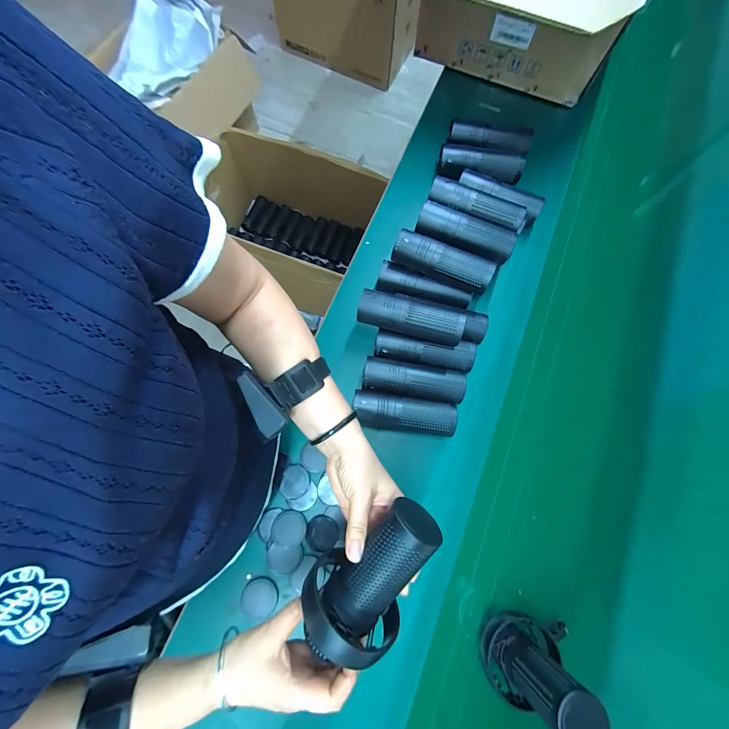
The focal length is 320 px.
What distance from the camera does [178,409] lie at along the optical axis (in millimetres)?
185

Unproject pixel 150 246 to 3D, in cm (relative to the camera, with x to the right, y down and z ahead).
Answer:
(-12.2, -6.7, 18.4)

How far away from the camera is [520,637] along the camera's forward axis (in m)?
0.435

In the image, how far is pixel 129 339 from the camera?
153mm

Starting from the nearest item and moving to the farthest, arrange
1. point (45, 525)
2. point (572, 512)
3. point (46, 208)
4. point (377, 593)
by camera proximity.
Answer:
1. point (46, 208)
2. point (45, 525)
3. point (377, 593)
4. point (572, 512)

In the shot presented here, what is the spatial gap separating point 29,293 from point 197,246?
0.104 metres

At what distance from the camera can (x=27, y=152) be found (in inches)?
4.70

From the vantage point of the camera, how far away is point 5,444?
0.133 metres

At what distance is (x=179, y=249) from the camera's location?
204 millimetres

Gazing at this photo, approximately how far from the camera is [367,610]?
0.296m

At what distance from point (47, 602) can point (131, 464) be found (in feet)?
0.238

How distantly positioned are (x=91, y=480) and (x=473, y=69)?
1.012 metres

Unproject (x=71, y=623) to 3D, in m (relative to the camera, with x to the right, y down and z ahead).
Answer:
(-0.144, 0.128, 0.158)

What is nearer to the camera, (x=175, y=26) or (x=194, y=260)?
(x=194, y=260)

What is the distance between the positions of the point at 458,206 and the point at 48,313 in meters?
0.570

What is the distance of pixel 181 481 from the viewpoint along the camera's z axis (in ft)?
0.626

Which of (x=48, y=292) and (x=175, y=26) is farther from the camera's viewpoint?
(x=175, y=26)

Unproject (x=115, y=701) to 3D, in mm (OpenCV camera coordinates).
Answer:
(-207, 280, 267)

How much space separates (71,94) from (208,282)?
14.4cm

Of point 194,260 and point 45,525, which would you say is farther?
point 194,260

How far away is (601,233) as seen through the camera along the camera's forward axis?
0.885 m

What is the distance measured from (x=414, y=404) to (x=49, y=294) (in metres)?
0.435

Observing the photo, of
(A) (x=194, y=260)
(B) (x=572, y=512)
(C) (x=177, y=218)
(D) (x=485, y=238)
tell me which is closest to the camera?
(C) (x=177, y=218)
